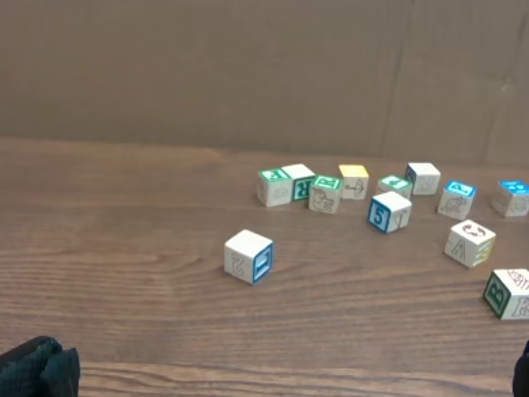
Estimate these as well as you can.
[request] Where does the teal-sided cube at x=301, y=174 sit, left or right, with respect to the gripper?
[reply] My answer: right.
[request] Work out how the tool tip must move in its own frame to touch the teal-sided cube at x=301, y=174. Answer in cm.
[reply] The hand-frame displacement from the fingertips to the teal-sided cube at x=301, y=174 is 2.3 cm to the right, 11.0 cm down and 38.4 cm forward.
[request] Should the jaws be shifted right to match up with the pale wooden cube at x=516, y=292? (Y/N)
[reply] Y
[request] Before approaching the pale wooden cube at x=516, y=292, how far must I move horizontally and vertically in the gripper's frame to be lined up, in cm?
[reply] It's 18.4 cm to the right and 13.8 cm down.
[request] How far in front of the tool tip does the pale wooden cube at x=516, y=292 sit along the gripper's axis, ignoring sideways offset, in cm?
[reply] I'd say 20.7 cm.
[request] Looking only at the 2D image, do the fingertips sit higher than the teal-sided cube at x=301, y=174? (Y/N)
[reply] N.
